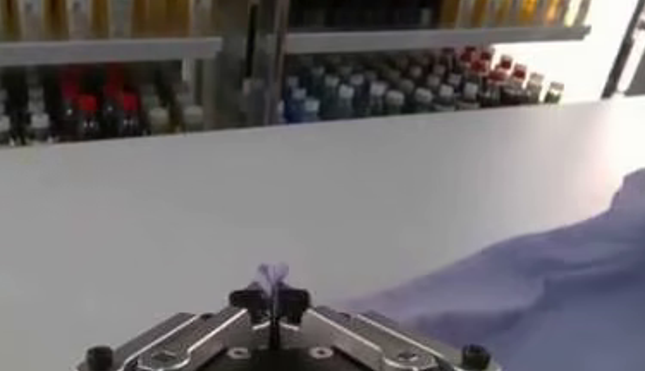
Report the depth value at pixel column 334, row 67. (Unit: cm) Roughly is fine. 138
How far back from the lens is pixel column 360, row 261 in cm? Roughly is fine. 40
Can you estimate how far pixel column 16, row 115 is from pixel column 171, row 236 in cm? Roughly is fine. 76
